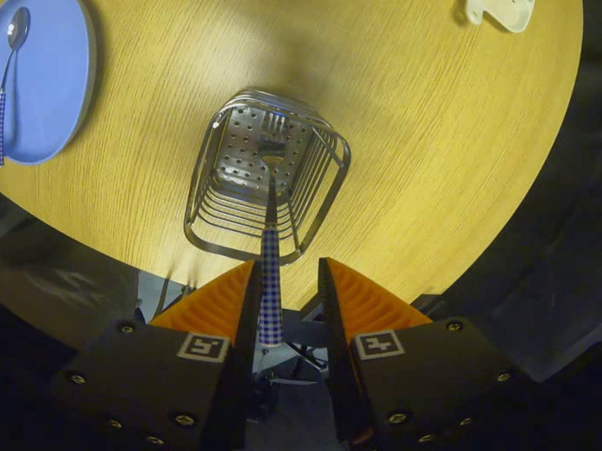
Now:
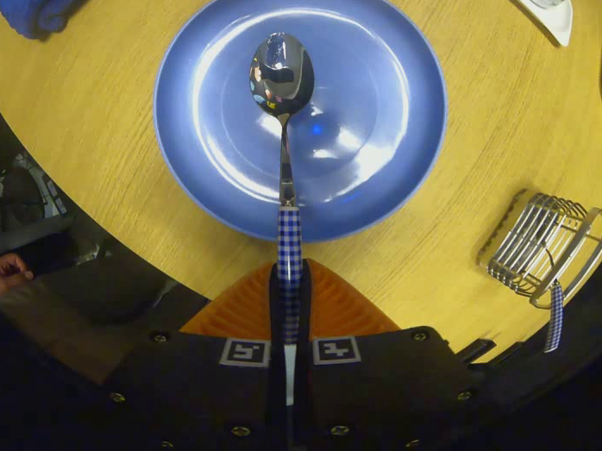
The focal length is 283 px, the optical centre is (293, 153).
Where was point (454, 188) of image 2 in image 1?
[145, 99]
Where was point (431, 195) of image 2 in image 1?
[126, 110]
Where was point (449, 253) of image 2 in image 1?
[169, 163]
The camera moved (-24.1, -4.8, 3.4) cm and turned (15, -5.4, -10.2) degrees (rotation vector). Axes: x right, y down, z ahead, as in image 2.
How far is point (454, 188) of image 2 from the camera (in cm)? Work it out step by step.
In image 1: (145, 99)
Lens distortion: too large to triangulate
Depth by eye ≈ 21.2 cm
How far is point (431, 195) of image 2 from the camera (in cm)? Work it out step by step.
In image 1: (126, 110)
Lens distortion: too large to triangulate
Depth by eye ≈ 21.3 cm
